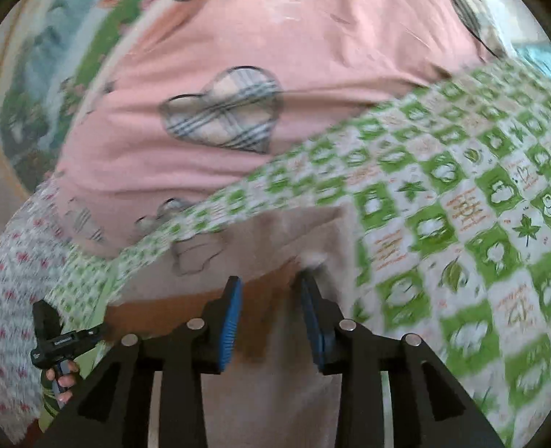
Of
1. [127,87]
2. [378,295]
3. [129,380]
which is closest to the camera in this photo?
[129,380]

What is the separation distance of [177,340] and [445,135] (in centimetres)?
29.0

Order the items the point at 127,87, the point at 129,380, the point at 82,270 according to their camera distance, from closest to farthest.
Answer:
the point at 129,380 < the point at 127,87 < the point at 82,270

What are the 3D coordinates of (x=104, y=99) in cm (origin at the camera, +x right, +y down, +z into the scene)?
(-36.0, -26.6, 31.8)

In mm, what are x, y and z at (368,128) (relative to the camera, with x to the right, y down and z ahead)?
(133, -137, 283)

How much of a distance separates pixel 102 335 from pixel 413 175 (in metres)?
0.499

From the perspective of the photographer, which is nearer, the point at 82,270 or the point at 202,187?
the point at 202,187

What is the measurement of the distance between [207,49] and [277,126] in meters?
0.186

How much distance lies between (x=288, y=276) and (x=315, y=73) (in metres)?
0.298

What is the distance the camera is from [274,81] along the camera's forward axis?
0.961 feet

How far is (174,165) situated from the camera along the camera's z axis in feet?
1.317

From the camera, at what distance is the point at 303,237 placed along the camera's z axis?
20.8 centimetres

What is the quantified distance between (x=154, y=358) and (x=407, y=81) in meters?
0.427

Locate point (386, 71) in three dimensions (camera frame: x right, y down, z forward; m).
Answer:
(0.175, -0.237, 0.262)

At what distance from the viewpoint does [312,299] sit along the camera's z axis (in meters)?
0.097

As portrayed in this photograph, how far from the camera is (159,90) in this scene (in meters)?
0.309

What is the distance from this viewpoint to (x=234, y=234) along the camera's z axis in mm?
310

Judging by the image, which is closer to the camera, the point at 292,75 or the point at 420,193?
the point at 420,193

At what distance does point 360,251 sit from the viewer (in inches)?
7.46

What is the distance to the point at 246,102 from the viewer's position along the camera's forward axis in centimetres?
31.4

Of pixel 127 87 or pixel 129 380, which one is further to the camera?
pixel 127 87

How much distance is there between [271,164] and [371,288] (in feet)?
0.891

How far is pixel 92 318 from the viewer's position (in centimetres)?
51.3
